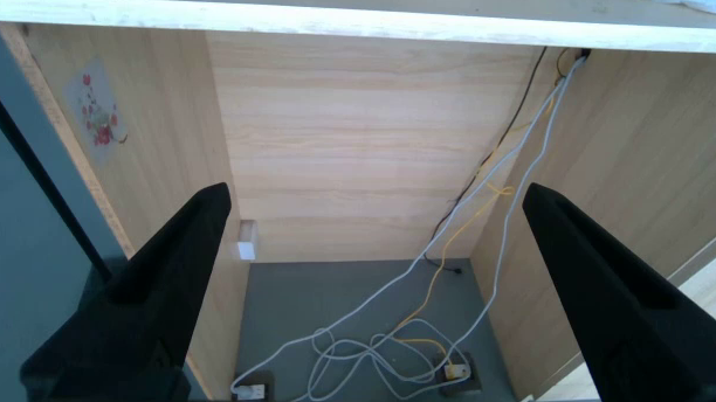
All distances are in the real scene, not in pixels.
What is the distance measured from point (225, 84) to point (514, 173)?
757 mm

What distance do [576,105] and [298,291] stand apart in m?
0.881

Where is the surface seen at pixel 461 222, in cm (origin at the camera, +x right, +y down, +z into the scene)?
(31.8, 7.1, 120.9)

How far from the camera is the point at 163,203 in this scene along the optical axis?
0.557 metres

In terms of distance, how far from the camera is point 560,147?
0.894 metres

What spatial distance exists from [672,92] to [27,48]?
83.3 centimetres

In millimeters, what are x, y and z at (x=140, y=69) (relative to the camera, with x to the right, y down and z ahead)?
(-263, -159, 483)

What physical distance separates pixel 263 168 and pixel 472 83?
20.84 inches

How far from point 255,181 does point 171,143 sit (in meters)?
0.436

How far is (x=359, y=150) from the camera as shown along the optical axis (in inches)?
38.58

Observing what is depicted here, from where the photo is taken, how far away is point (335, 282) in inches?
48.70

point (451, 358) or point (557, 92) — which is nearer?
point (557, 92)

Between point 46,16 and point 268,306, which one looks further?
point 268,306

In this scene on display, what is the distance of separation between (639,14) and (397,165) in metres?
0.720

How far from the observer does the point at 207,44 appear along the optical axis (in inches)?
30.02

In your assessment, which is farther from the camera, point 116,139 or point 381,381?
point 381,381

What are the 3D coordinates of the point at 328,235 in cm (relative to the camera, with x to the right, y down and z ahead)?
(-8.7, 10.9, 119.0)

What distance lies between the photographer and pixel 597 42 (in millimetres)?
303

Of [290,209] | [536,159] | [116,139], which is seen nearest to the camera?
[116,139]

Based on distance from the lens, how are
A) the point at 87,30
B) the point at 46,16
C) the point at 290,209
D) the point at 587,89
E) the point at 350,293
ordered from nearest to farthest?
1. the point at 46,16
2. the point at 87,30
3. the point at 587,89
4. the point at 290,209
5. the point at 350,293

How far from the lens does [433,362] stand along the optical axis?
1104mm

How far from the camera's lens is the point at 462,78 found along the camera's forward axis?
877 mm

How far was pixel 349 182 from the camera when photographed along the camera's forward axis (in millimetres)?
1053
